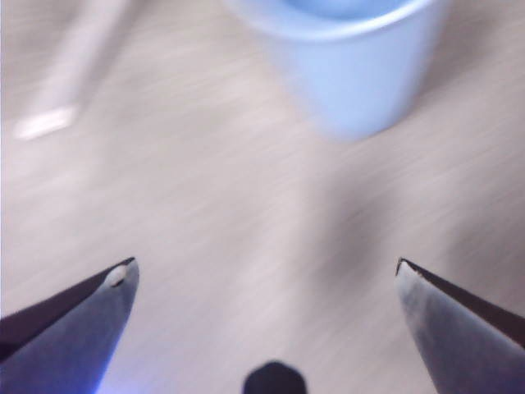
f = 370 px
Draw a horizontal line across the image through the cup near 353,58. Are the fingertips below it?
Yes.
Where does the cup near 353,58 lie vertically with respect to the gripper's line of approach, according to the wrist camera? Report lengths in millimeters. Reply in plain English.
Looks like 70 mm up.
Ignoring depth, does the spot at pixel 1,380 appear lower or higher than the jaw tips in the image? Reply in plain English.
The spot at pixel 1,380 is lower in the image.
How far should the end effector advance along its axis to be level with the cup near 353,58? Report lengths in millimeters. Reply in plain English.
Something like 52 mm.
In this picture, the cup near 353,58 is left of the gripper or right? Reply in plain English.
Right, that's it.
